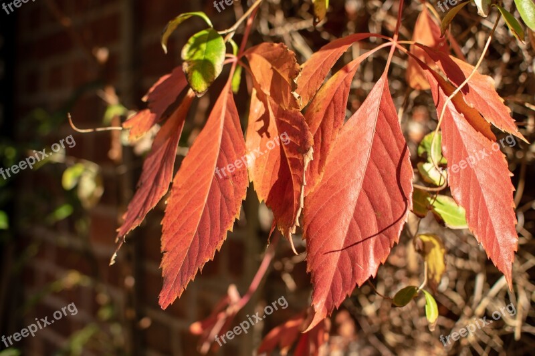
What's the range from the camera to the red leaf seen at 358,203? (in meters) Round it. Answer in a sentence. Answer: Seen from the camera, the red leaf seen at 358,203 lies at a depth of 0.33 m.
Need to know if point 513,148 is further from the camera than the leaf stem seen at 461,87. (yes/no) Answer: Yes
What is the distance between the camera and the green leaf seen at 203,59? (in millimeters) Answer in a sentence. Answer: The z-distance from the camera to the green leaf seen at 203,59 is 345 mm.
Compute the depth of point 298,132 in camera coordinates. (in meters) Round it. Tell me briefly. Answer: Measured from the camera, point 298,132 is 0.32 m away.
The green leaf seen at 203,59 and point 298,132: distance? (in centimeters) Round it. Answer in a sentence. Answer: The distance from the green leaf seen at 203,59 to point 298,132 is 6 cm.
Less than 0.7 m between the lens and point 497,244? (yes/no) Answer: Yes
